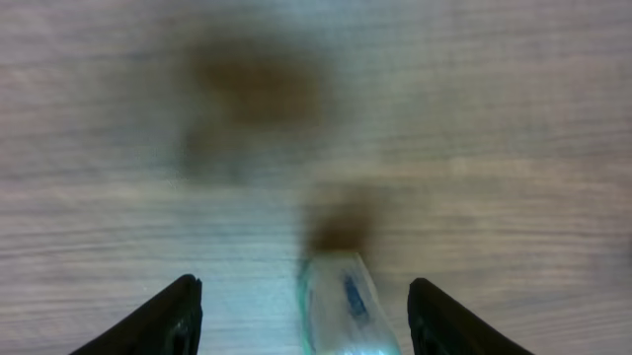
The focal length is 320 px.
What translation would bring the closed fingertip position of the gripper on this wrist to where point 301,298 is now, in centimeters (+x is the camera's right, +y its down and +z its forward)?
(-0.5, 2.1, 5.0)

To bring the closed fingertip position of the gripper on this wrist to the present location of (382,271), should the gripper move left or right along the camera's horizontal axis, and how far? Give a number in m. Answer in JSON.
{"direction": "right", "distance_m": 0.032}

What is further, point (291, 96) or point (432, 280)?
point (432, 280)

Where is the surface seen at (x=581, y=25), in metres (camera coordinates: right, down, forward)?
(0.102, -0.057, 0.121)

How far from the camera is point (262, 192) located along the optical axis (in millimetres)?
128

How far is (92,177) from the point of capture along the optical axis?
0.118 metres

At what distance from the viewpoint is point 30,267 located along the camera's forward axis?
0.415 feet

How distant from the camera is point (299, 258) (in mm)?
139

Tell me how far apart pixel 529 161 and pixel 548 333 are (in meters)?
0.106

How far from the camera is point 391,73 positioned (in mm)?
118

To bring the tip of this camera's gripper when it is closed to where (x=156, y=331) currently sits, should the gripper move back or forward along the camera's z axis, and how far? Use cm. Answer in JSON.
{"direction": "back", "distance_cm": 2.7}

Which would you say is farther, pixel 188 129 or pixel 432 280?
pixel 432 280

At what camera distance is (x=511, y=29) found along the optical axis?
118 millimetres

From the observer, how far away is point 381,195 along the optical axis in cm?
13.4

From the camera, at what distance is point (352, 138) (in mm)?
125

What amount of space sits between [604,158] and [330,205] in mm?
125

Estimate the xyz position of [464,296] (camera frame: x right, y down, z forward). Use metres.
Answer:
(0.075, 0.060, 0.157)

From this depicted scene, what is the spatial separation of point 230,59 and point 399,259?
0.110m

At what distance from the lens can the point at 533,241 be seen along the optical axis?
0.497ft

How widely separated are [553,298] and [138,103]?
21.4 cm

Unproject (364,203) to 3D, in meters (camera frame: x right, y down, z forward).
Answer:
(0.022, 0.012, 0.134)

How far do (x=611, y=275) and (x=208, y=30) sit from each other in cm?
22.3

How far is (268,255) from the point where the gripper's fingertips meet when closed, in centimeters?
4.7

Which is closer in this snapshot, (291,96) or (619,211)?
(291,96)

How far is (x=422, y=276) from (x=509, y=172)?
0.061m
